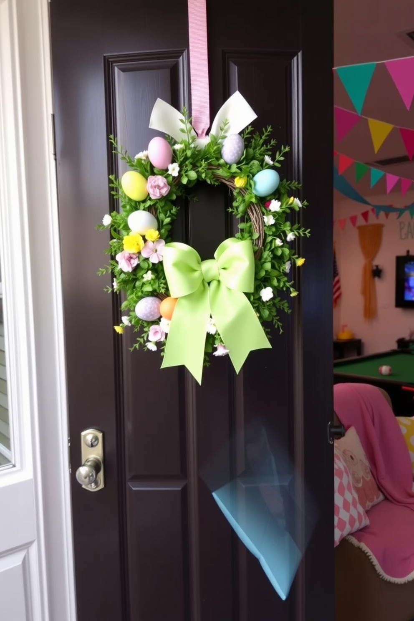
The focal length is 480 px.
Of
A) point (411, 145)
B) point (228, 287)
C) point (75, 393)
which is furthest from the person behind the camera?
point (411, 145)

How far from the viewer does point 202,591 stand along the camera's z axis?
140 cm

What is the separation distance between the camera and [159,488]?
139 cm

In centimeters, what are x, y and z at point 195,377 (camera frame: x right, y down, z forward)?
(-3, 16, 113)

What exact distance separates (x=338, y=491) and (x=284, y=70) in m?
1.56

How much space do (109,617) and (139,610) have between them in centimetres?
9

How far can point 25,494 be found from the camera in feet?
4.71

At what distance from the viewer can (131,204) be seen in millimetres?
1173

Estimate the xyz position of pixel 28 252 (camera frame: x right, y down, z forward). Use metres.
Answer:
(-0.52, -0.17, 1.41)

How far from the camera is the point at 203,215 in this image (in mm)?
1297

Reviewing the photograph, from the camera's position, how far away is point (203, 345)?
3.72ft

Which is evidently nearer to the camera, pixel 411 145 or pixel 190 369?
pixel 190 369

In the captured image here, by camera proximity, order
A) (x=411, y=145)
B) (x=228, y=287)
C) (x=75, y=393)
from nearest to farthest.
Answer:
(x=228, y=287), (x=75, y=393), (x=411, y=145)

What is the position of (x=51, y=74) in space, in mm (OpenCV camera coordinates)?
(-446, -677, 1373)

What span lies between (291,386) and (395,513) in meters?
1.26

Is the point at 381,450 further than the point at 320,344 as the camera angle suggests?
Yes

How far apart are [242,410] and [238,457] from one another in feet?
0.47

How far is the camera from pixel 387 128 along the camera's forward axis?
3.47m

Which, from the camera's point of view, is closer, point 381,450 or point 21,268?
point 21,268

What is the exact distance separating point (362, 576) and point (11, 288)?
170 cm

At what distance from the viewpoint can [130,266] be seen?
3.72 ft

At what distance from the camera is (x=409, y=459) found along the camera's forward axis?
2.55 metres

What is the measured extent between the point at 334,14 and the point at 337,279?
17.7ft
